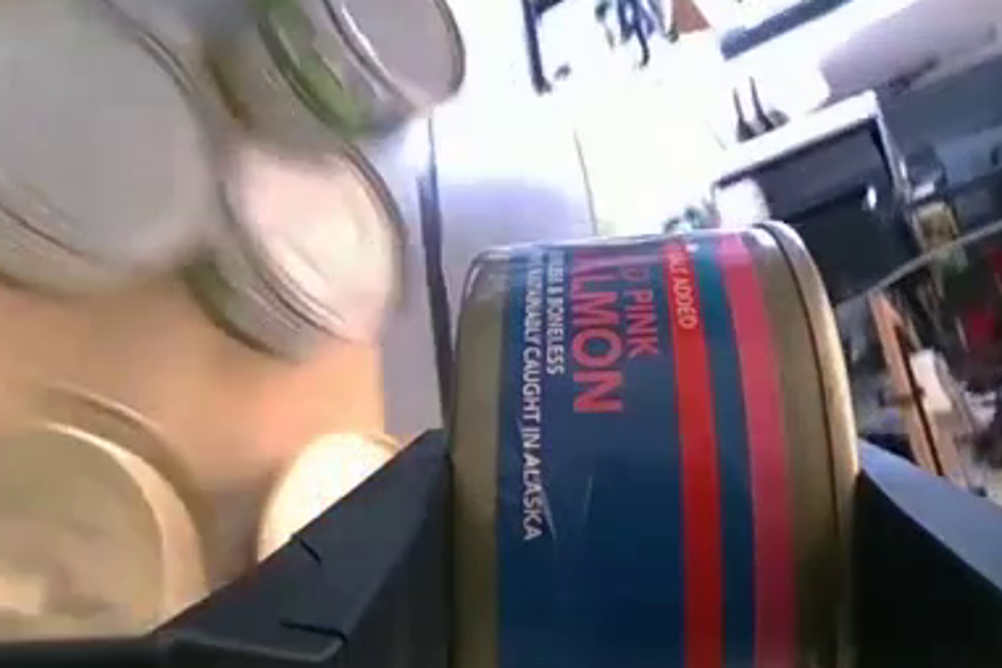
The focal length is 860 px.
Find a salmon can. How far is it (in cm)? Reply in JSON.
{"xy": [650, 514], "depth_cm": 9.2}
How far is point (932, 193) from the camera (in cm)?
333.1
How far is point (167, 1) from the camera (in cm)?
27.2
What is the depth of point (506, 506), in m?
0.09
